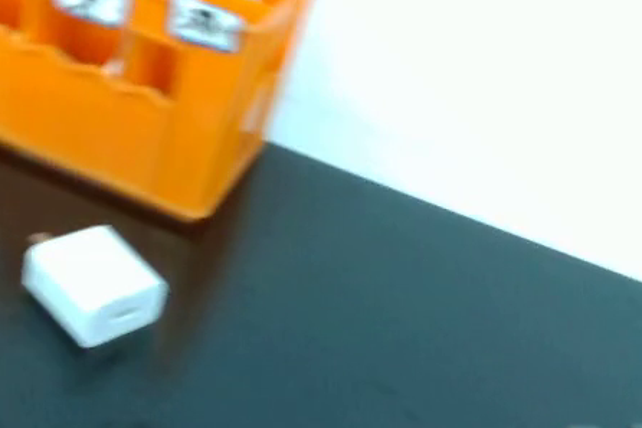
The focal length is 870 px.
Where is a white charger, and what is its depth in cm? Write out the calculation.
Location: (98, 288)
Endpoints: (51, 238), (137, 329)
Size in the image = √((137 - 51)² + (329 - 238)²) = 125 px
Actual size ≈ 6.4 cm
Depth = focal length × actual size / size in the image = 870 × 6.4 / 125 = 44.5 cm
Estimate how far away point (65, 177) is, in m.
0.542
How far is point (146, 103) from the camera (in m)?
0.502
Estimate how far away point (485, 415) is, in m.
0.476
